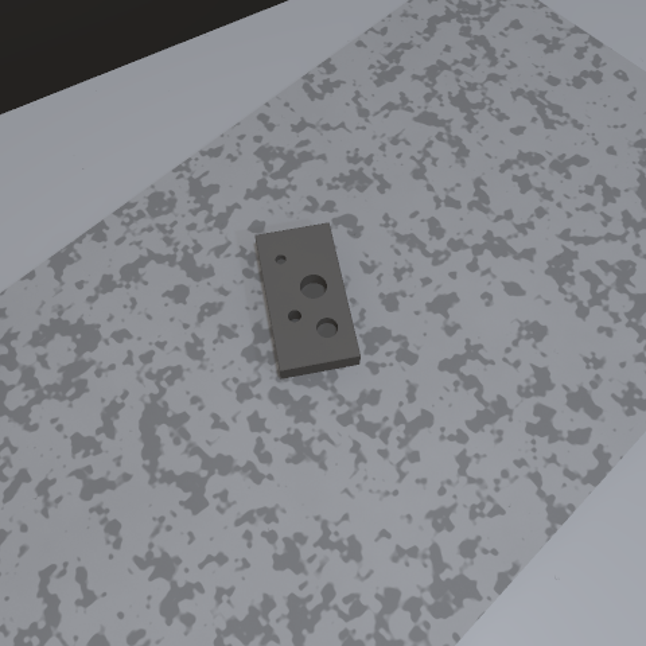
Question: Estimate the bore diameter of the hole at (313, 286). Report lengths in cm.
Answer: 1.4 cm

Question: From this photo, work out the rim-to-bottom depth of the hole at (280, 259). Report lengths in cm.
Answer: 0.5 cm

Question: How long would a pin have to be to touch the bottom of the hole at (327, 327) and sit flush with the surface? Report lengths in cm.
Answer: 0.7 cm

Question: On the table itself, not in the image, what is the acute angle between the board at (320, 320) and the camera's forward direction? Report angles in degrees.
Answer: 11 degrees

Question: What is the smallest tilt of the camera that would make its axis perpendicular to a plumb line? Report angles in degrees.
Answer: 67 degrees

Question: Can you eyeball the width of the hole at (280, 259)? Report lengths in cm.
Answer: 0.6 cm

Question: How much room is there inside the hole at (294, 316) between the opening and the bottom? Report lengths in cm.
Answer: 1.1 cm

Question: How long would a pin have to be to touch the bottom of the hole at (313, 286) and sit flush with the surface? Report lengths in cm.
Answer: 1.0 cm

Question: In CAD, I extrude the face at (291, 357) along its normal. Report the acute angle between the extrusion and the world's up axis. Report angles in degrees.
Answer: 0 degrees

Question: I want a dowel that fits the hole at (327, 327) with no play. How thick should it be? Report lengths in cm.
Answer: 1.1 cm

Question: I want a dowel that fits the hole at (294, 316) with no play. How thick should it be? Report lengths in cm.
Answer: 0.7 cm

